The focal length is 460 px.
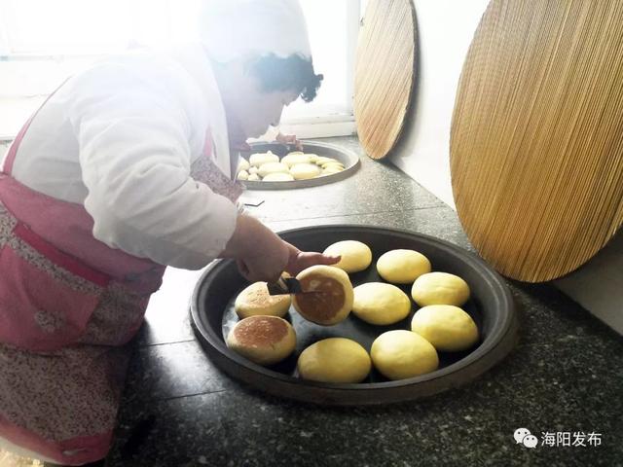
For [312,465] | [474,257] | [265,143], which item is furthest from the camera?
[265,143]

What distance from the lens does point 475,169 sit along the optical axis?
0.96 m

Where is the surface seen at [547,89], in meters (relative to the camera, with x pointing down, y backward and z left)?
(-0.24, -0.75, -0.39)

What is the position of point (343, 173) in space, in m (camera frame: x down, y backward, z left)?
(-0.20, -1.56, -0.11)

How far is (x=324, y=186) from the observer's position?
4.91 ft

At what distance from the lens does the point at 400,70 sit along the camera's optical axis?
57.7 inches

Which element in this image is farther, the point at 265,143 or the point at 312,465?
the point at 265,143

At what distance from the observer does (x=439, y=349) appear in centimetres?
76

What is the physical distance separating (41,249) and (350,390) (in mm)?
504

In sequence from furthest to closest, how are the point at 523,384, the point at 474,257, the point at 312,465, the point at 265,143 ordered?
1. the point at 265,143
2. the point at 474,257
3. the point at 523,384
4. the point at 312,465

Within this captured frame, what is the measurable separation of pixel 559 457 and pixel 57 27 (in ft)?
8.49

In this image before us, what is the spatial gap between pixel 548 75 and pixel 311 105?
153 cm

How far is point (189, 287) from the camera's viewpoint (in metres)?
0.92

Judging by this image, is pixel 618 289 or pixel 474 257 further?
pixel 474 257

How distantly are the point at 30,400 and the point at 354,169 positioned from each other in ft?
3.84

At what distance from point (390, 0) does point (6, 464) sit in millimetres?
2027

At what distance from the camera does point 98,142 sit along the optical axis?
48 cm

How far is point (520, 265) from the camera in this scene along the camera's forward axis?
0.82 m

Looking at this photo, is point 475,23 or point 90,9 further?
point 90,9

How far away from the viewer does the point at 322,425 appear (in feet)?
1.89

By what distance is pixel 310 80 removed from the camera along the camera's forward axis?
753mm

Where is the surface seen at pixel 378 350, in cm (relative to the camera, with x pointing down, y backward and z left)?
(19, -73, -11)

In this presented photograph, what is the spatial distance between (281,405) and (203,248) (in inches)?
9.6
